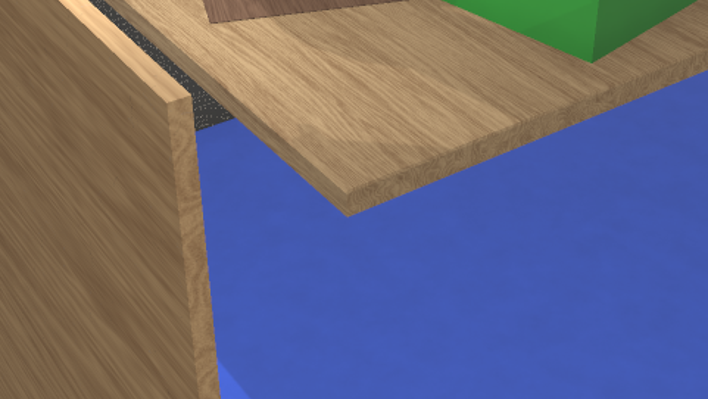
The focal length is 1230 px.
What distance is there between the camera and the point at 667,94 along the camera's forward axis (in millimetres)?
2696

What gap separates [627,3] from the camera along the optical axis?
4.015 ft

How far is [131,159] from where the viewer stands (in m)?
0.995

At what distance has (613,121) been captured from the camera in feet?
8.562
